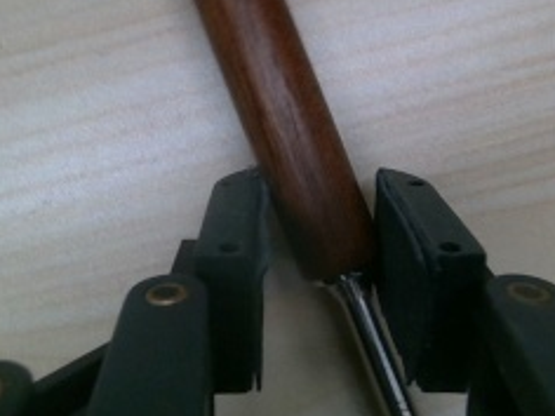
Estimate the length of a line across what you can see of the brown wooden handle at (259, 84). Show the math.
True size ≈ 1.4 cm
Endpoints: (231, 96), (309, 64)
Apparent size = √((309 − 231)² + (96 − 64)²) = 84 px
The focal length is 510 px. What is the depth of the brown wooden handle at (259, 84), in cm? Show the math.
Depth = focal length × true size / apparent size = 510 × 1.4 / 84 = 8.5 cm
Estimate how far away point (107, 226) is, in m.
0.112
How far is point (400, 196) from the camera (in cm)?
8.4
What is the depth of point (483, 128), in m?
0.112
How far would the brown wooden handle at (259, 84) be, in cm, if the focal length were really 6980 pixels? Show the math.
Depth = focal length × true size / apparent size = 6980 × 1.4 / 84 = 116.3 cm
